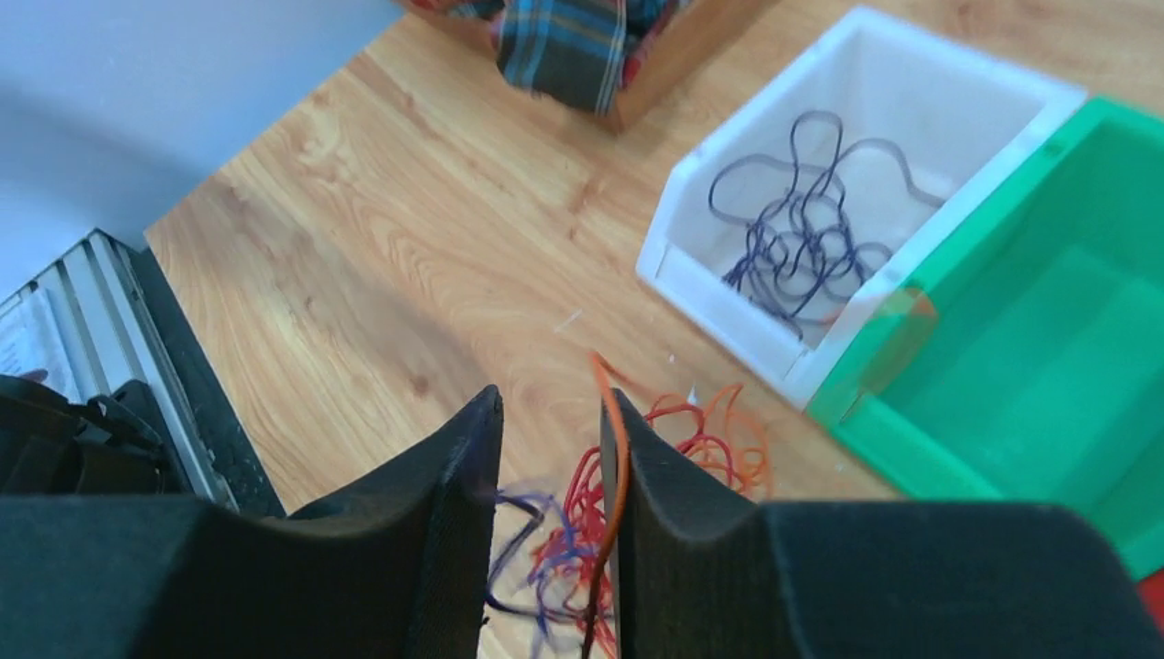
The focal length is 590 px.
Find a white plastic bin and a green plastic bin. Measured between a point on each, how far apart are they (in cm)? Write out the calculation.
White plastic bin: pixel (914, 89), depth ≈ 31.4 cm
Green plastic bin: pixel (1016, 415), depth ≈ 27.9 cm
Gap in the image plane ≈ 17.2 cm
Depth gap = 31.4 - 27.9 = 3.5 cm
Straight-line distance = sqrt(gap in the image plane^2 + depth gap^2) = sqrt(17.2^2 + 3.5^2) = 17.6 cm
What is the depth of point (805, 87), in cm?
31.5
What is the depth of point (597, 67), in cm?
36.0
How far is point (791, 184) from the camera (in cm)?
35.9
